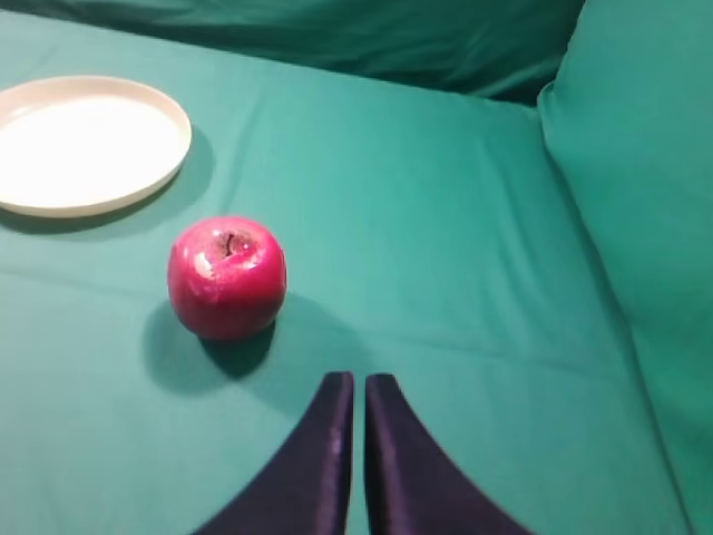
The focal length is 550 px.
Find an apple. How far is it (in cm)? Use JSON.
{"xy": [226, 262], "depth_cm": 33.2}
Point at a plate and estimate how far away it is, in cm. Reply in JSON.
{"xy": [90, 144], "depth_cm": 48.7}
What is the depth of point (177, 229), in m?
0.437
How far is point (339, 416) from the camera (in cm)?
9.6
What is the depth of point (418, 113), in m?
0.600
